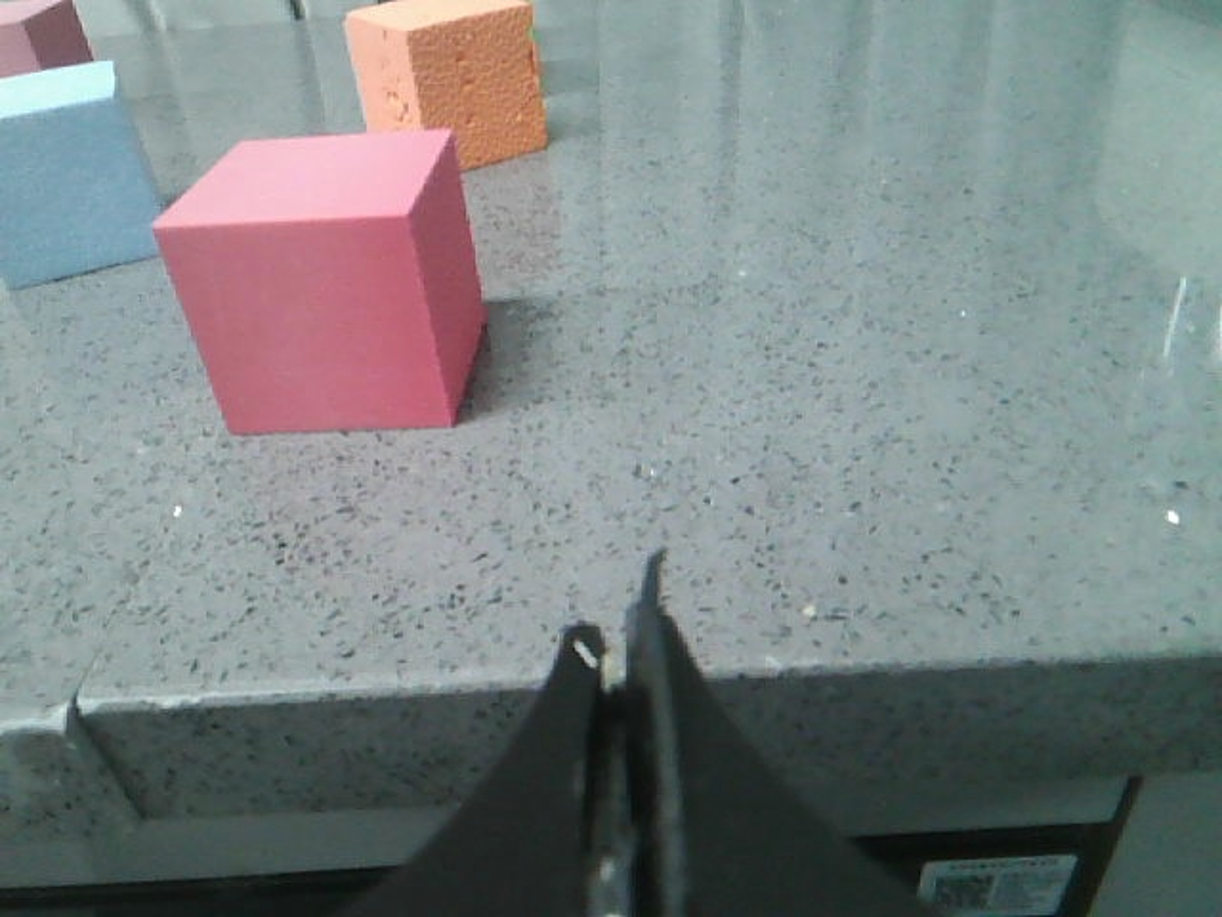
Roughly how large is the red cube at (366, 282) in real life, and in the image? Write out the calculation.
True span ≈ 8.2 cm
Endpoints: (178, 294), (477, 275)
Apparent span = √((477 - 178)² + (294 - 275)²) = 300 px
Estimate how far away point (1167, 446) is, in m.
0.220
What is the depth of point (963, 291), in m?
0.289
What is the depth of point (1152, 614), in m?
0.180
